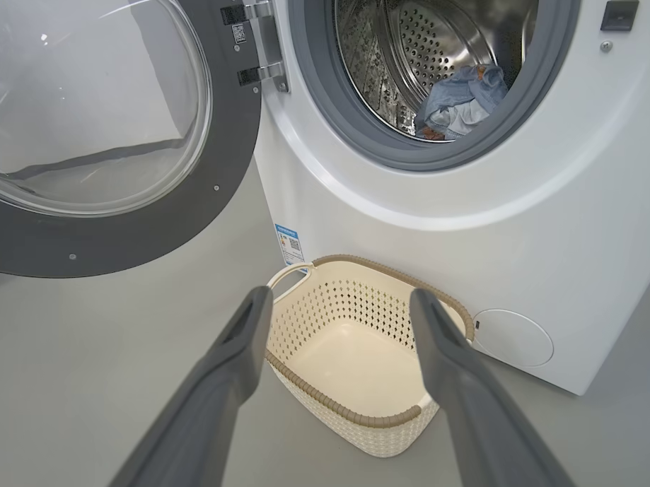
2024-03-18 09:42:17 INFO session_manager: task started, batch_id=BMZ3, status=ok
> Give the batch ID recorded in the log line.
BMZ3
> How far is the steel drum located at (436, 43) to point (66, 393) in m? Answer in JSON.
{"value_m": 0.903}
> What's the distance to point (595, 439) from the camera position in m? Answer in JSON.
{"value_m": 0.418}
> Measure point (415, 30) to point (595, 439), straight line. I need it in m. Answer in JSON.
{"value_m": 0.704}
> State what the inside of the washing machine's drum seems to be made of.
It seems to be made of shiny perforated metal.
> Please verify whether the lens is less than 0.4 metres from the steel drum located at (436, 43). Answer in JSON.
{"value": false}
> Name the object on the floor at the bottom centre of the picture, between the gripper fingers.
A cream laundry basket
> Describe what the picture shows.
A gripper with two grey fingers is held above an empty cream basket on a grey floor, in front of an open white front-loading washing machine with some blue, white and orange fabric inside.
